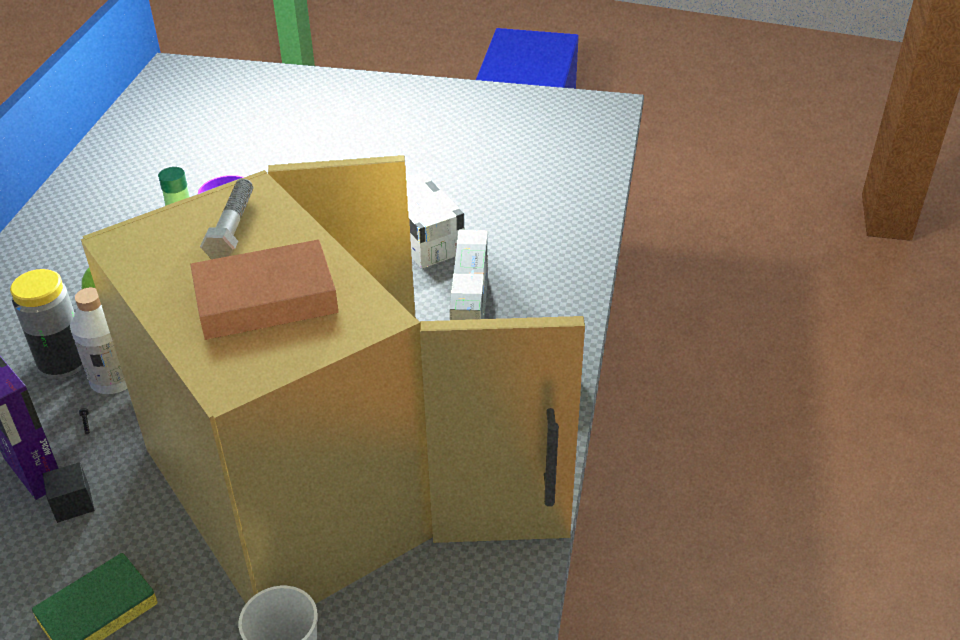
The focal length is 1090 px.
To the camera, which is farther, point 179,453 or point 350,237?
point 350,237

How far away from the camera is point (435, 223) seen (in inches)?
61.23

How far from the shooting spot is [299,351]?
0.99 m

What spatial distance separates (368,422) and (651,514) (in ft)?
3.79

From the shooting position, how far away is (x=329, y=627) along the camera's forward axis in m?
1.14

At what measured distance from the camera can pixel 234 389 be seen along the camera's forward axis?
954mm

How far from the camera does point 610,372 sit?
2379 mm

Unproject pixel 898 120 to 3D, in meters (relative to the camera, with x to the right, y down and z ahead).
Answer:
(0.965, -0.460, 2.517)

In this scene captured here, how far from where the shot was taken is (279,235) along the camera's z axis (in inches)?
44.18

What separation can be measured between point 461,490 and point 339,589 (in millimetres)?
172

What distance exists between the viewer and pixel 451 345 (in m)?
1.02

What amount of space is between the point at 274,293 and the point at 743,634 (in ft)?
4.04

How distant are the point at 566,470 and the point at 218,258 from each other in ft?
1.37

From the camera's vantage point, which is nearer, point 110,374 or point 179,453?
point 179,453

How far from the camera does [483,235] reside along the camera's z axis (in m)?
1.51

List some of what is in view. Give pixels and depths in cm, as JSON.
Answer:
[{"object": "bolt", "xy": [228, 223], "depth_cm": 109.8}]

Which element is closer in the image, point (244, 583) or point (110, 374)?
point (244, 583)

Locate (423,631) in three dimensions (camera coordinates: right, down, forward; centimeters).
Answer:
(-5.9, 32.5, 113.8)
